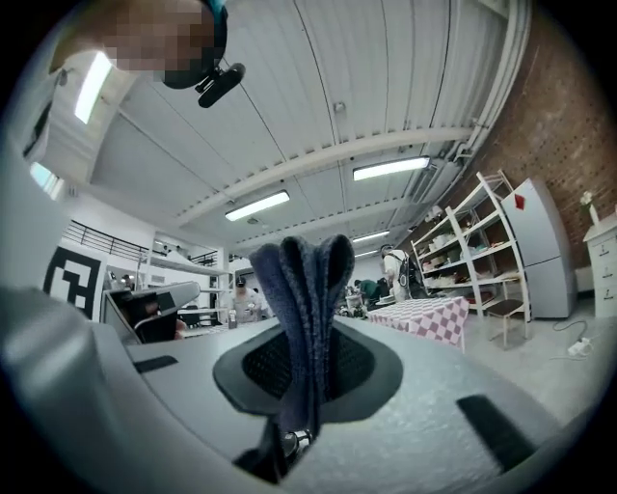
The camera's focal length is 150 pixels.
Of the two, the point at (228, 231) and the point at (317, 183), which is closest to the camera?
point at (317, 183)
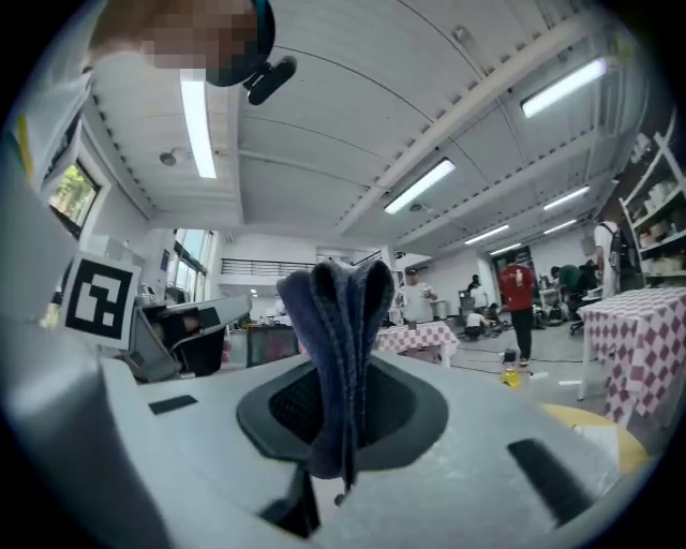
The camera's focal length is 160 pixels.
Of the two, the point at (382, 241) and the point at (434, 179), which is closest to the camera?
point at (434, 179)
